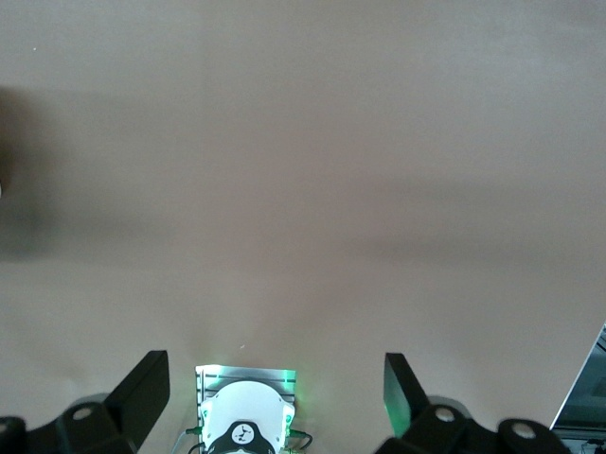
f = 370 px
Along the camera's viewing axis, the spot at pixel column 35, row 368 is 27.7 inches out.
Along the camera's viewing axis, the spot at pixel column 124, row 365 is 27.9 inches out.
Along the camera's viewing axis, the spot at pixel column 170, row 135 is 21.3 inches out.
